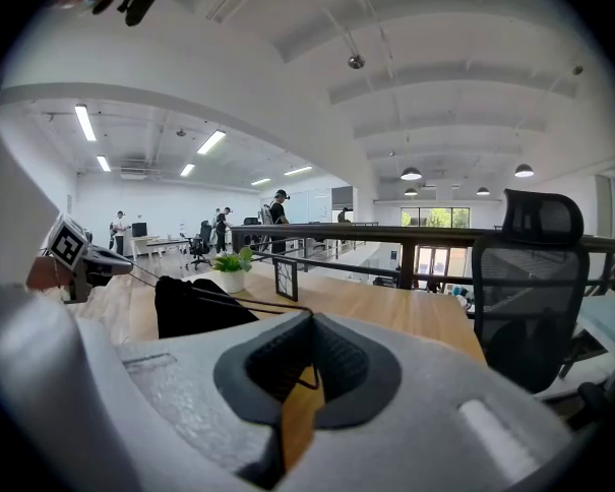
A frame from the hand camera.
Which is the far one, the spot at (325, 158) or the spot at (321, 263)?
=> spot at (325, 158)
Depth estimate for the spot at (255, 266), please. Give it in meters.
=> 0.98
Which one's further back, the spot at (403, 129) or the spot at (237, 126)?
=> spot at (403, 129)
